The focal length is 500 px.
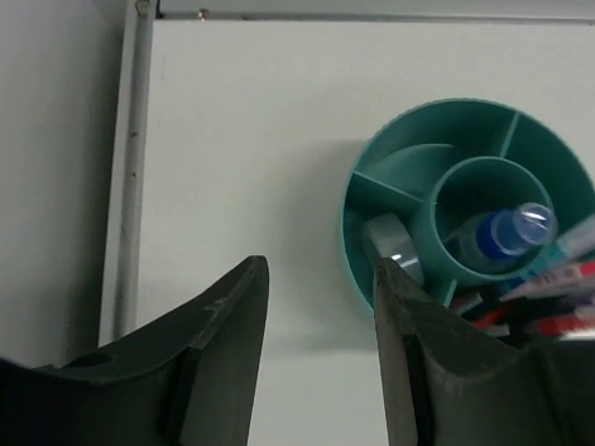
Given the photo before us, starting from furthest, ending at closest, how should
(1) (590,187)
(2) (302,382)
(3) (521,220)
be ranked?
(2) (302,382) > (1) (590,187) > (3) (521,220)

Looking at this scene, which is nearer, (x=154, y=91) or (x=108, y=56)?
(x=154, y=91)

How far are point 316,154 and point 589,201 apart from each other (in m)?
0.186

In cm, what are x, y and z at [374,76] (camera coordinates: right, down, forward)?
(6.0, -11.5, 37.9)

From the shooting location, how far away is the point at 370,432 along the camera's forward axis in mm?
328

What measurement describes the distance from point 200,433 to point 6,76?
354 mm

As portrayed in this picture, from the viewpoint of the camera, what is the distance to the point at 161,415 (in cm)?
6.4

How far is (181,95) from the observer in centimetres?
37.9

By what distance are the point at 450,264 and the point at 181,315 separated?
16.8 cm

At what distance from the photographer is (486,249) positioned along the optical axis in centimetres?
22.6

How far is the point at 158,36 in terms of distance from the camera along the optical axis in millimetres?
389

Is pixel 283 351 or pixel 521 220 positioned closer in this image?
pixel 521 220

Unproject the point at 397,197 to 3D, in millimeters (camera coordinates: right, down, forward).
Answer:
(56, -14, 271)

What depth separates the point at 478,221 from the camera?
231 millimetres

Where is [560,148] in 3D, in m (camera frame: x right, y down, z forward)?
(0.151, -0.043, 0.271)

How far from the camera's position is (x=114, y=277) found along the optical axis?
0.371m

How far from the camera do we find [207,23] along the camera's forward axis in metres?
0.391

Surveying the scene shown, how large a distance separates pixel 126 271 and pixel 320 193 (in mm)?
152

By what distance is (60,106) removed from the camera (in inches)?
16.59

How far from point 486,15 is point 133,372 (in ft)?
1.406

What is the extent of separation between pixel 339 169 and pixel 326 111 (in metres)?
0.047

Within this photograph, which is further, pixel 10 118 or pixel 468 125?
pixel 10 118

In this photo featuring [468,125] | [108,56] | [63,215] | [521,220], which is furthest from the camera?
[108,56]
